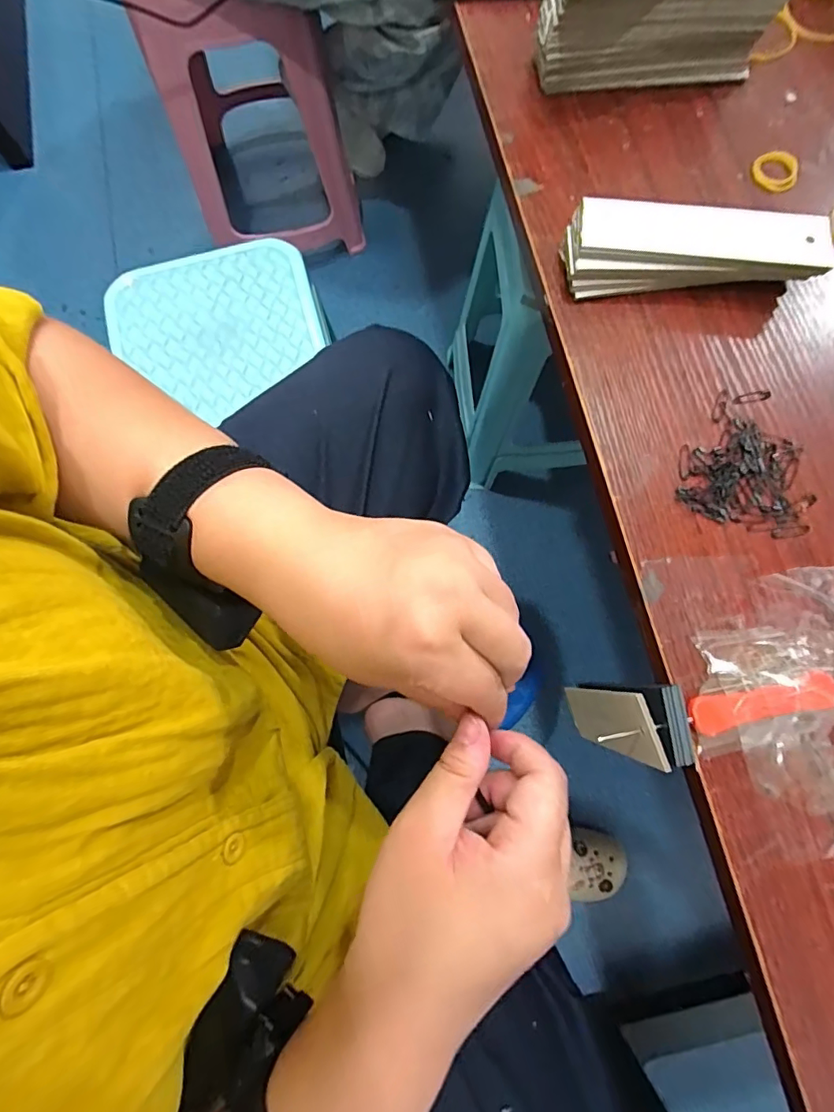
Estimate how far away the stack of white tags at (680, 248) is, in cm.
26.9
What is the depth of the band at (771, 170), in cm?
29.5
